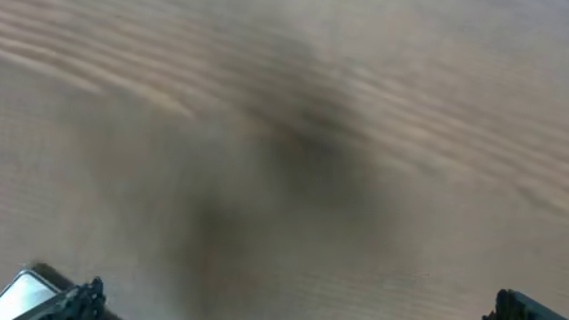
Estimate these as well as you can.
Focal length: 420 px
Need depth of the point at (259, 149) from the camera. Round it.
Its depth is about 29 cm.

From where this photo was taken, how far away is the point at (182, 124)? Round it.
That's 28 cm.

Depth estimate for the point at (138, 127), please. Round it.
It's 28 cm away.

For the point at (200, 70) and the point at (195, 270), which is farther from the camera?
The point at (200, 70) is the more distant one.

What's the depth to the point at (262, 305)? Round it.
Its depth is about 25 cm.

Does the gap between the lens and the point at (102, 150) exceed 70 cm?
no

